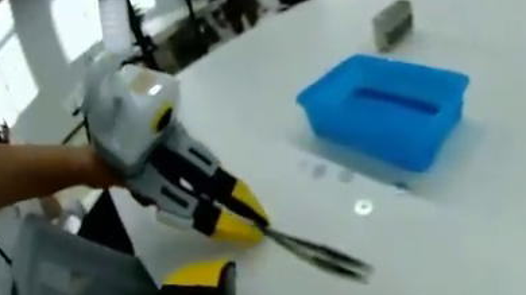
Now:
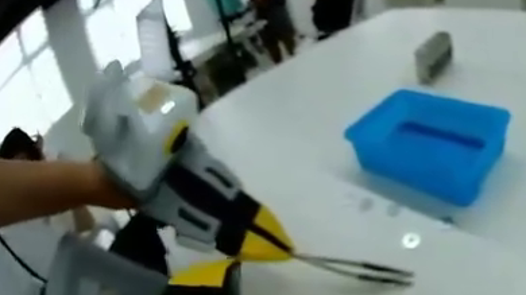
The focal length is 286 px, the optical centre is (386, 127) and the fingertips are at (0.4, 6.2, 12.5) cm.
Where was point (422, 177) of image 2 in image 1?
[375, 141]
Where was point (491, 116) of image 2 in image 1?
[448, 81]
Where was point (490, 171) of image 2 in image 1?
[447, 137]
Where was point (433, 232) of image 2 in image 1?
[387, 198]
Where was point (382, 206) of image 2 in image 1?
[335, 172]
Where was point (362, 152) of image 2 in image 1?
[314, 118]
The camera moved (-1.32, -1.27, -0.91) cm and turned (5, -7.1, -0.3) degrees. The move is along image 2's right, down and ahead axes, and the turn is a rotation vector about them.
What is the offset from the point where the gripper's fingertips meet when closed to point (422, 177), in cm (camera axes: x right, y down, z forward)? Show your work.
In image 1: (375, 141)
Lens distortion: small
Corrected for the turn = (375, 141) rotated by (-5, 7.1, 0.3) degrees = (410, 166)
Disparity in x = 410 − 422 = -12 px
Pixels from centre = 410 − 386 = 24 px
Depth = (focal length × move right − pixels from centre × move ahead) / disparity = (286 × (-1.32) − 24 × (-0.91)) / (-12) = (-377.52 − (-21.84)) / (-12) = -355.68 / (-12) = 29.6 cm
Right of the camera ≈ 3.9 cm
Down from the camera ≈ 5.3 cm
Offset = (right, down, depth) − fingertips = (3.9, 5.3, 29.6) − (0.4, 6.2, 12.5) = (3.5, -0.9, 17.1) cm
Between the fingers? no
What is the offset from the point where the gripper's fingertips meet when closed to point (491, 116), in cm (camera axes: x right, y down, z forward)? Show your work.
In image 1: (448, 81)
Lens distortion: too large to triangulate
Depth ≈ 33.5 cm
Right of the camera ≈ 12.9 cm
Down from the camera ≈ -1.3 cm
Offset = (right, down, depth) − fingertips = (12.9, -1.3, 33.5) − (0.4, 6.2, 12.5) = (12.5, -7.5, 21.0) cm
Between the fingers? no
